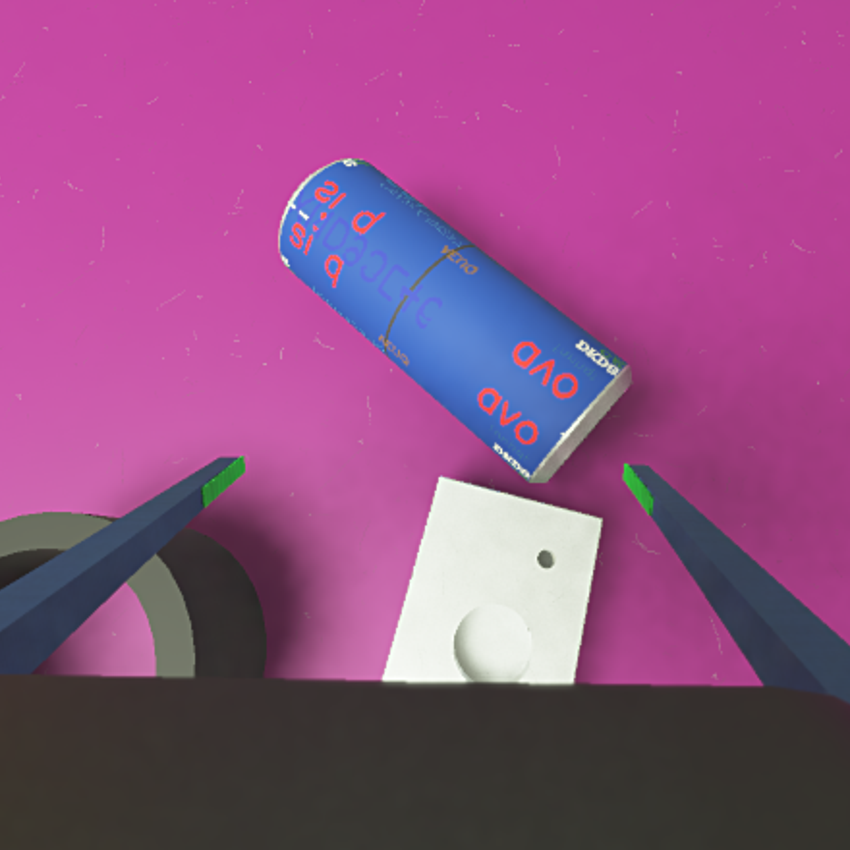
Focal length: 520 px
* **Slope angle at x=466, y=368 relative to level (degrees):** 38°
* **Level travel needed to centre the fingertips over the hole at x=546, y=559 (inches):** 1.7 inches
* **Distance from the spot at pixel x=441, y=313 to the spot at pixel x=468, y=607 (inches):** 3.7 inches
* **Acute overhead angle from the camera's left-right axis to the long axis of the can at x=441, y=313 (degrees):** 44°
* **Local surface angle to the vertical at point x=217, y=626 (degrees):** 0°
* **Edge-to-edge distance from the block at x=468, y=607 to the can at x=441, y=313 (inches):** 0.2 inches
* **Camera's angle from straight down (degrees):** 16°
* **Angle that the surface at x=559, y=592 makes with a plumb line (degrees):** 90°
